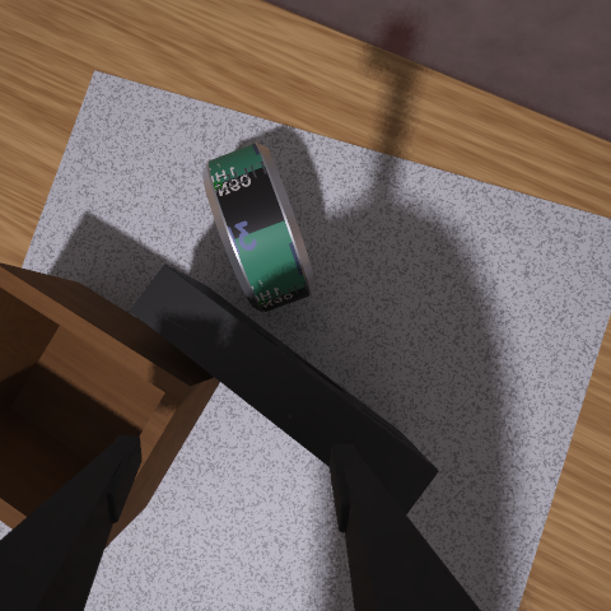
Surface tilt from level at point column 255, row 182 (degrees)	14°
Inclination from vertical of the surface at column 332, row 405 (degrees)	90°
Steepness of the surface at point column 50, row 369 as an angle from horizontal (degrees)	0°
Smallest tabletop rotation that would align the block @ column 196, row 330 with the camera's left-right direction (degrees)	36°
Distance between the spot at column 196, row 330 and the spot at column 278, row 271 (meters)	0.05 m
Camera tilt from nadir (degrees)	5°
